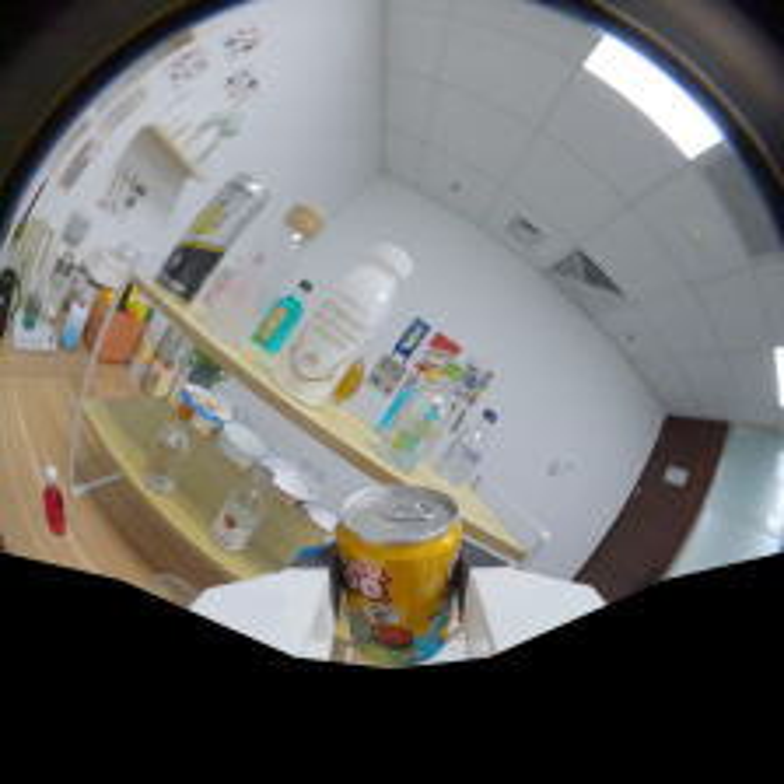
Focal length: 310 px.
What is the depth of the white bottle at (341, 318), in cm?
24.4
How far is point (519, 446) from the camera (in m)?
2.10
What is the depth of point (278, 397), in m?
0.21
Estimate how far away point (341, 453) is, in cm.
21.5
